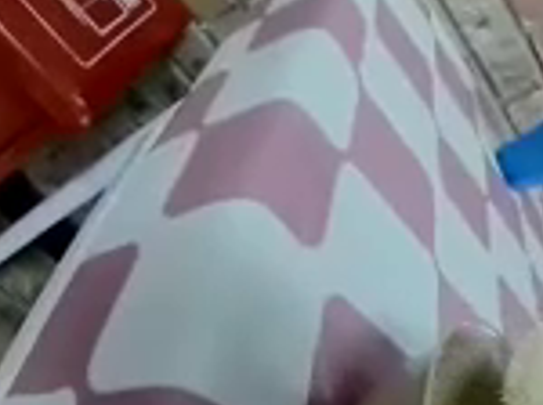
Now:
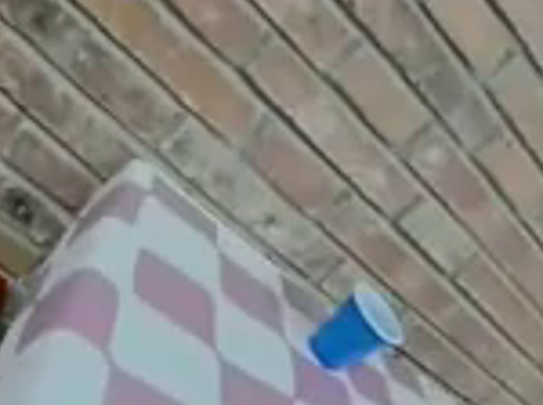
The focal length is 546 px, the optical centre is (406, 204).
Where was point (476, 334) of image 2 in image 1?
out of view
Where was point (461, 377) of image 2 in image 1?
out of view
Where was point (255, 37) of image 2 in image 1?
out of view
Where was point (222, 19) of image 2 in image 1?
out of view
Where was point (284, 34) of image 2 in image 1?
out of view
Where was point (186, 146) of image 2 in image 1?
out of view
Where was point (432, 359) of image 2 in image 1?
out of view
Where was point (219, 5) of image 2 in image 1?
out of view
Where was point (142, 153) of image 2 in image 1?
out of view
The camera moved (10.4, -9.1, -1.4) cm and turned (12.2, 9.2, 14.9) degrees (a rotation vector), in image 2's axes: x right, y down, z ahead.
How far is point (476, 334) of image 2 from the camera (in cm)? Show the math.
In image 1: out of view, so can't triangulate
Depth by eye ~ 77.5 cm
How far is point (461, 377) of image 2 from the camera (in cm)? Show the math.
In image 1: out of view, so can't triangulate
Depth by eye ~ 81.3 cm
